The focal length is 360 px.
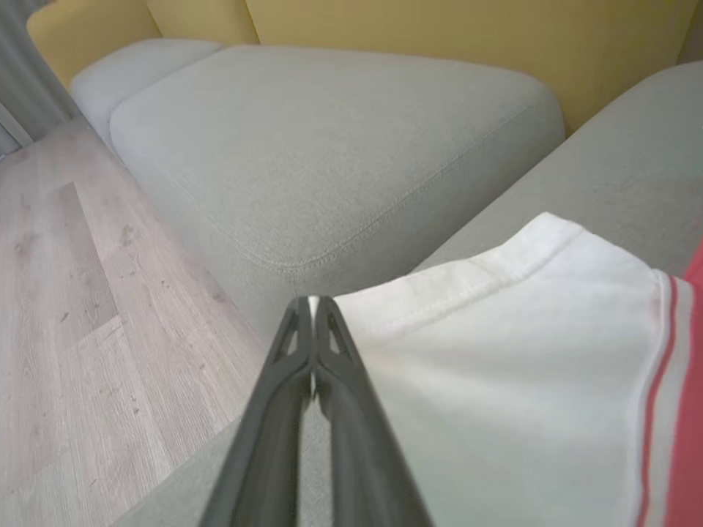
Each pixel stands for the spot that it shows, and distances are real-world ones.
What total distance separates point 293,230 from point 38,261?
1.315 m

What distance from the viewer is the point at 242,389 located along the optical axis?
681mm

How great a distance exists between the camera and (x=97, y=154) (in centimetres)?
178.3

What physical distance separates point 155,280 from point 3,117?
2479mm

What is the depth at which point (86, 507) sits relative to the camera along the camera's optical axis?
563 mm

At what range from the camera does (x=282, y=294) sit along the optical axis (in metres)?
0.414

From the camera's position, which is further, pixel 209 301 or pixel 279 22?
pixel 279 22

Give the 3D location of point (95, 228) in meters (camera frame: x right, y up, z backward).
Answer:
(-0.967, 0.135, -1.250)

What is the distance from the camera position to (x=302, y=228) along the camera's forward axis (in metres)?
0.425

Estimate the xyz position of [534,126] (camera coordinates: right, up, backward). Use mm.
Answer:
(259, 195, -539)

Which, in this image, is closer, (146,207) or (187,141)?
(187,141)

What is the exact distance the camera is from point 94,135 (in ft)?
6.635

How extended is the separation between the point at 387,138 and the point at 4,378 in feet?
3.680

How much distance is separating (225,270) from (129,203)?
111.4cm

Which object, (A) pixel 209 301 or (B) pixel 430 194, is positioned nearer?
(B) pixel 430 194

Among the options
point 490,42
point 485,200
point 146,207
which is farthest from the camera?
point 146,207

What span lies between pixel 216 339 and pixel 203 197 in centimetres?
37.8

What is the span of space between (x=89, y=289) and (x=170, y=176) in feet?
2.110

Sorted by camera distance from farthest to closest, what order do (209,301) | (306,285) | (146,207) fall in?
(146,207) → (209,301) → (306,285)

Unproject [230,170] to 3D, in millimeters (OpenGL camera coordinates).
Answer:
(-190, 147, -551)

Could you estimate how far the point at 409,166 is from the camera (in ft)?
1.528

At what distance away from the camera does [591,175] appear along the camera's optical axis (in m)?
0.358

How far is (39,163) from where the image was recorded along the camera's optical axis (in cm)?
194.3
